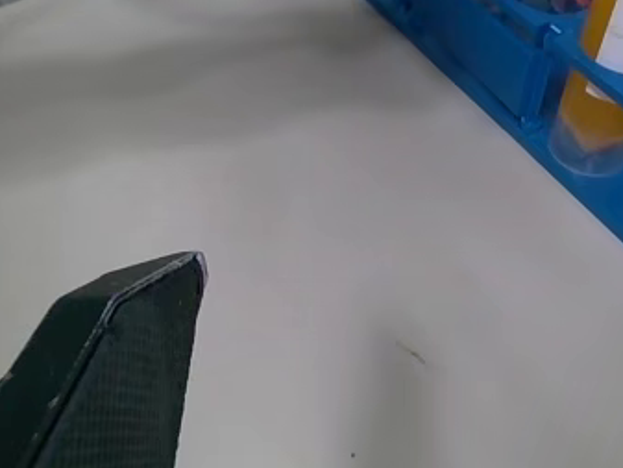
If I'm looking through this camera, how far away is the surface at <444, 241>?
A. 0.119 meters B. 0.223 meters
B. 0.223 meters
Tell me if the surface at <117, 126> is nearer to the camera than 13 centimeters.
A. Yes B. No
B. No
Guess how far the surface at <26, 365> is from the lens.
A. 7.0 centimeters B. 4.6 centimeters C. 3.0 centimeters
A. 7.0 centimeters
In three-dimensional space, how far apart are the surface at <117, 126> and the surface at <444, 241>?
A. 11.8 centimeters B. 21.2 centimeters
A. 11.8 centimeters
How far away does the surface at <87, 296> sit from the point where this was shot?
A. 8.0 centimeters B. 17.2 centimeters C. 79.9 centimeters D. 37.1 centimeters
A. 8.0 centimeters
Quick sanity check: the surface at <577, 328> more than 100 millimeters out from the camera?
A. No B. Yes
B. Yes
